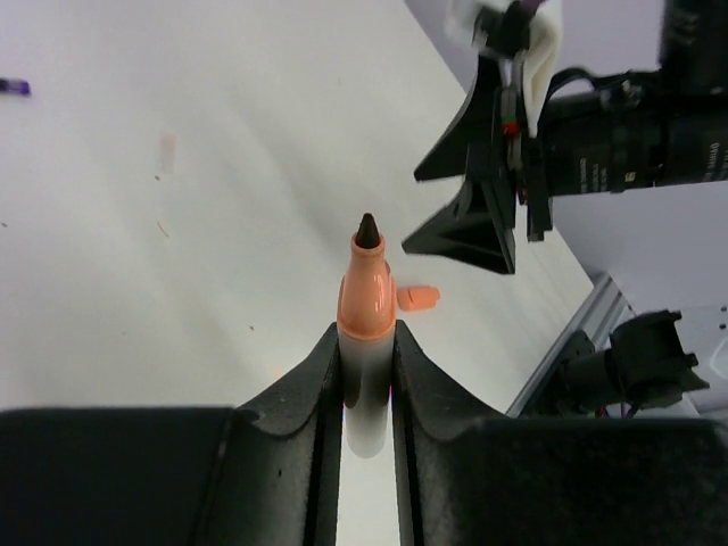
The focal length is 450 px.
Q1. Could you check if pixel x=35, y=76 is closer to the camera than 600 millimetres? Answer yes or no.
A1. yes

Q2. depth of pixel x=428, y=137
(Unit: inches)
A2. around 23.9 inches

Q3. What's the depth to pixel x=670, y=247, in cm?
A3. around 69.6 centimetres

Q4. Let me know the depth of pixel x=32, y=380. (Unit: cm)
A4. around 24.6 centimetres

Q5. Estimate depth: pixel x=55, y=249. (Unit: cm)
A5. around 28.0 centimetres

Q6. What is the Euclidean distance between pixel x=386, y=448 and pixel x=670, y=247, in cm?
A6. around 59.9 centimetres

